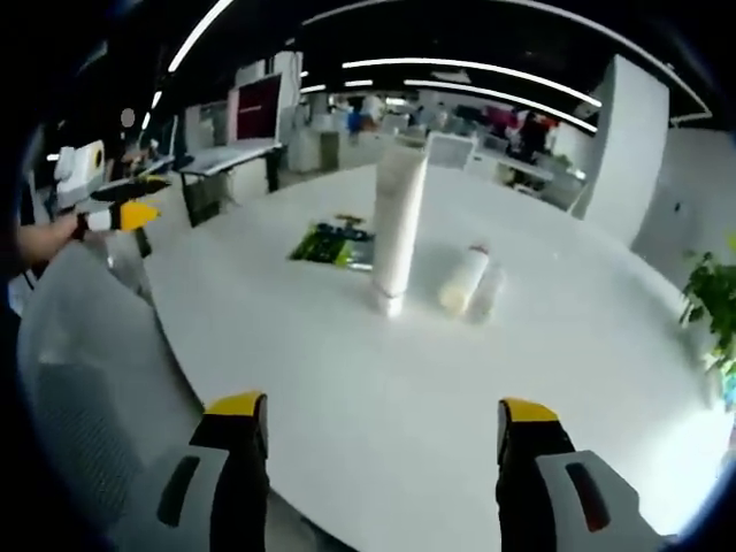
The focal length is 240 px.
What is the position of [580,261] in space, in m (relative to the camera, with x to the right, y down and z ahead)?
(0.491, -0.067, 0.457)

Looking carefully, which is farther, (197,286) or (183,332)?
(197,286)

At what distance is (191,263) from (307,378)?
328 millimetres

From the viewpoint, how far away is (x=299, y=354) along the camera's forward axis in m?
0.234

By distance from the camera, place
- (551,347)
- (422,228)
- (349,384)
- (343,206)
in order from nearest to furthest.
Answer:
(349,384) < (551,347) < (422,228) < (343,206)

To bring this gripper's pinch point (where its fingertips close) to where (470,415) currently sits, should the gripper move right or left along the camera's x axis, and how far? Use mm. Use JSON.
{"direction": "right", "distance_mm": 70}

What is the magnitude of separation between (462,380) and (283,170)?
14.042 feet

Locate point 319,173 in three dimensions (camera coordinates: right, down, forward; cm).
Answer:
(-98.2, -178.1, 337.0)

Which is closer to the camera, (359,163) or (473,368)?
(473,368)

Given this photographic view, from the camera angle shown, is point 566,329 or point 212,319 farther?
point 566,329

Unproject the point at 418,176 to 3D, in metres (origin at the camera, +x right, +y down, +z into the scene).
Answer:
(0.028, -0.090, 0.179)

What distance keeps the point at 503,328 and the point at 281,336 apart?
0.267 metres

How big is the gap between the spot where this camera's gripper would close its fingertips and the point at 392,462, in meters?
0.091

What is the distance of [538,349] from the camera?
10.05 inches

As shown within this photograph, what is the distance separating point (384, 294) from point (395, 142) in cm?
269.1

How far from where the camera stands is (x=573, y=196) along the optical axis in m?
1.389

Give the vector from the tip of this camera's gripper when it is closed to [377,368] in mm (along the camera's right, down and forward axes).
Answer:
(-16, 23, 103)

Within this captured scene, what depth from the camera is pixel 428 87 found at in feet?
11.788

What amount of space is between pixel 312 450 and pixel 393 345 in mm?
136

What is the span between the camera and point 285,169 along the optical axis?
11.517ft

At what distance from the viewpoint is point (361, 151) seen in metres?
2.598

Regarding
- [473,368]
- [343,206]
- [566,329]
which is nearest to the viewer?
[473,368]

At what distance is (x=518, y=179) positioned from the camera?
2.134m

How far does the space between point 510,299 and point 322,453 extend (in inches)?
12.27

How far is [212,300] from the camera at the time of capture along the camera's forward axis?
0.278m

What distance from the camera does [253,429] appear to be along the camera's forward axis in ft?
0.238

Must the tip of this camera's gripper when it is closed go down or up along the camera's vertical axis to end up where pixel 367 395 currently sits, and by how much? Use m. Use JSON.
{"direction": "down", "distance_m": 0.042}
